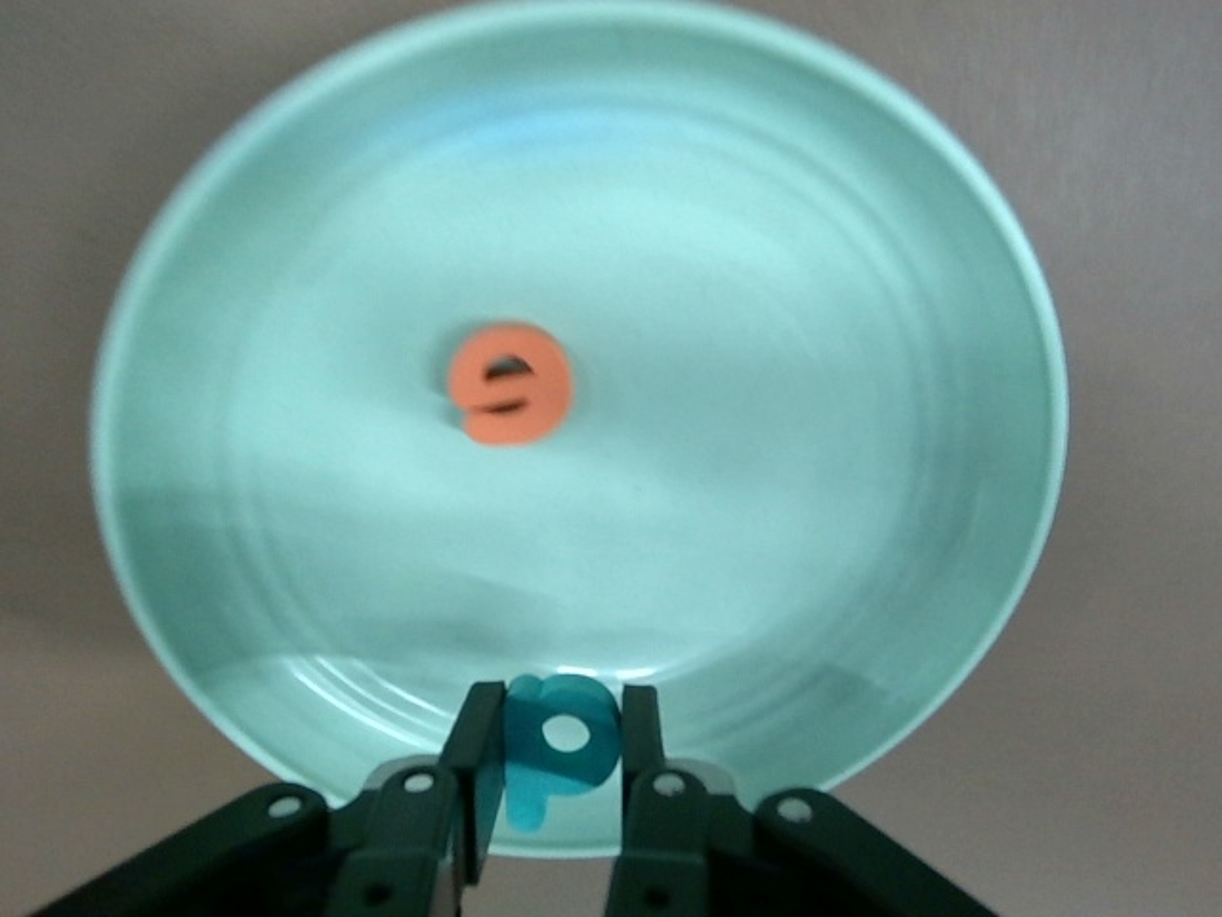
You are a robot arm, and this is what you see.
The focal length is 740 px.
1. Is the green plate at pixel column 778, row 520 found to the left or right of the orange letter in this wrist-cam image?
right
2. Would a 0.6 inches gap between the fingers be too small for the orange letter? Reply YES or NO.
YES
